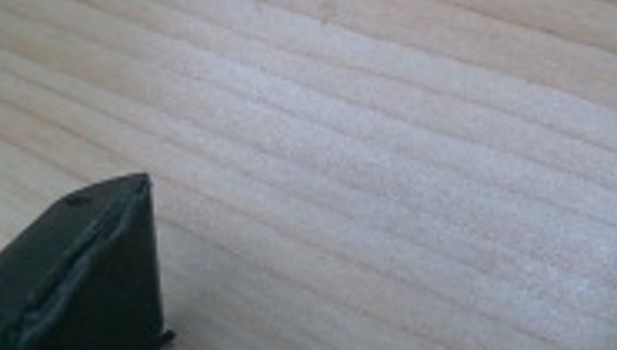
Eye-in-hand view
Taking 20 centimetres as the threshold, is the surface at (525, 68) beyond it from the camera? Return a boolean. false
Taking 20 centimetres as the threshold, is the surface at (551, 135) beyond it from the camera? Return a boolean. false
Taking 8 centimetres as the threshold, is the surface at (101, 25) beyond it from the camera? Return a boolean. true
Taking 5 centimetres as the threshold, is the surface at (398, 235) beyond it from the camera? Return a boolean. true
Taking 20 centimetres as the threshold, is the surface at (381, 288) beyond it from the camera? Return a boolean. false
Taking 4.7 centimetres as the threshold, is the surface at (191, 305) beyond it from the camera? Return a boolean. true
